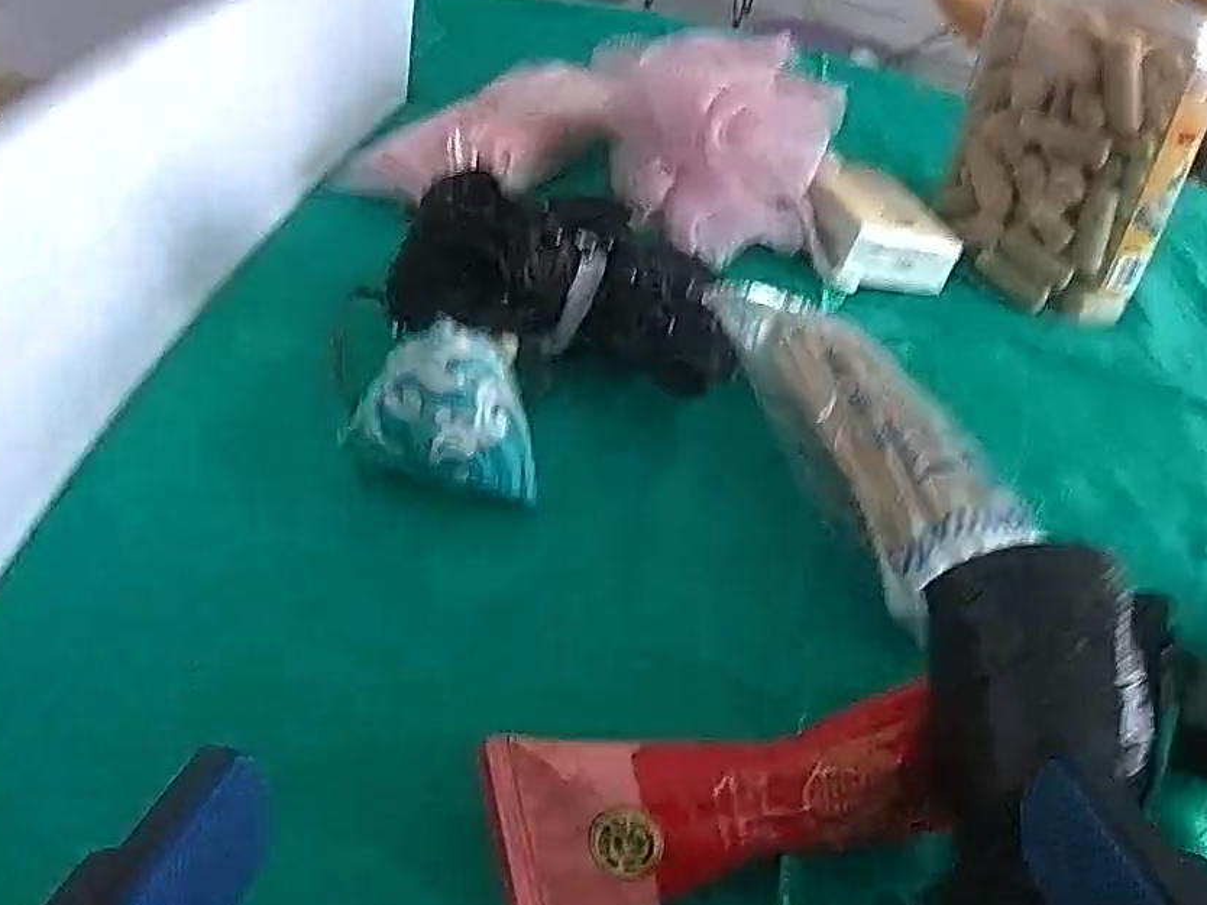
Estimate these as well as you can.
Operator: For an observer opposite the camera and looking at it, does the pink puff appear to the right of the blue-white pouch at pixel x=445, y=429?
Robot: no
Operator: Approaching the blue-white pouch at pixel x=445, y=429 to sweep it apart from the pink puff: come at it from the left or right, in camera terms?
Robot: right
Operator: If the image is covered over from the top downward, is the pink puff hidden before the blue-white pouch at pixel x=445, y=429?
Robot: yes
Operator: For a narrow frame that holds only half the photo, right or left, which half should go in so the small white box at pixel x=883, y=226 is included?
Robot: right
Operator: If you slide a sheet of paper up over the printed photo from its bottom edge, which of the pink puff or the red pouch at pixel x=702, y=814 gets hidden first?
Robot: the red pouch
